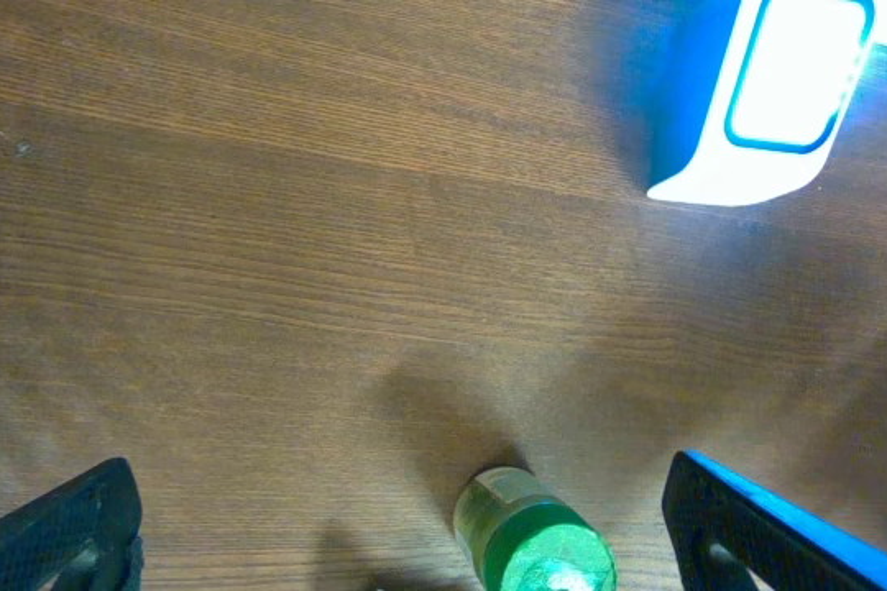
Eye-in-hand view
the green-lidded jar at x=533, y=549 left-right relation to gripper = Right.
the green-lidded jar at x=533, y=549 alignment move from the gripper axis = Right by 0.06 metres; down by 0.16 metres.
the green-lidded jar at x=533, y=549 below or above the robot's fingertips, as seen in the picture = Below.
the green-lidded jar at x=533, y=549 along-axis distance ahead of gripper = 0.12 metres.
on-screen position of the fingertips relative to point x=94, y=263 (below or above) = Below.
